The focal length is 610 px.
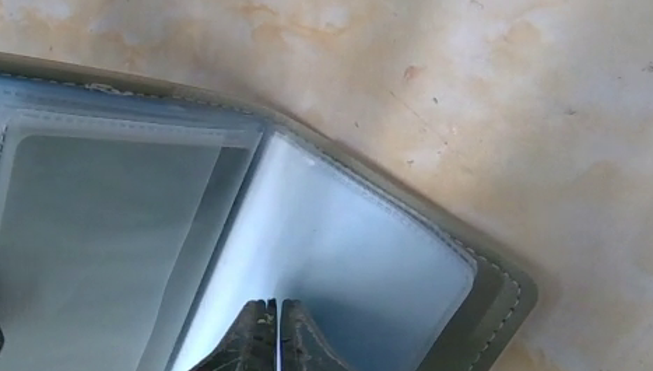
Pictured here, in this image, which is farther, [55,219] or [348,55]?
[348,55]

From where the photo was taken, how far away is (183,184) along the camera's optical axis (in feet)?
0.444

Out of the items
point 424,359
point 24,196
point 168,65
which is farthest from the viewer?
point 168,65

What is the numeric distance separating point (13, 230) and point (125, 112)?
0.101ft

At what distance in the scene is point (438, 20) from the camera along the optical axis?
0.430 feet

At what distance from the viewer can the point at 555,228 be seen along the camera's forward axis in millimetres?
124

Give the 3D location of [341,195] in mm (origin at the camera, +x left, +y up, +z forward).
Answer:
(-3, -2, 142)

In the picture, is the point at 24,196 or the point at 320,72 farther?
the point at 320,72

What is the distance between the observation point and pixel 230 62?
0.156 meters

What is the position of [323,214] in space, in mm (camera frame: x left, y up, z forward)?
(1, -7, 144)

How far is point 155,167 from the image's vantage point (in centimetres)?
12.6

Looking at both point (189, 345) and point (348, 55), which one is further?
point (189, 345)

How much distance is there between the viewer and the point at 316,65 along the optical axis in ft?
0.477

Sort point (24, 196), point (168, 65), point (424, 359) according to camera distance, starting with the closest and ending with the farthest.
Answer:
point (24, 196), point (424, 359), point (168, 65)

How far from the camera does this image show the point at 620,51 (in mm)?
116

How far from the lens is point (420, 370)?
138 mm

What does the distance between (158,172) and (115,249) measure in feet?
0.066

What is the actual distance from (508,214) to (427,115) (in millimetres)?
27

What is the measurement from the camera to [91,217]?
121 millimetres

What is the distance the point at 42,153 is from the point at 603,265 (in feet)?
0.356

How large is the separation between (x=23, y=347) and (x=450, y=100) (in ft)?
0.353

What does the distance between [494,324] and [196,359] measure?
0.084 meters

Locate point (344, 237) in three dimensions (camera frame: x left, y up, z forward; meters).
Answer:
(-0.004, -0.012, 0.142)
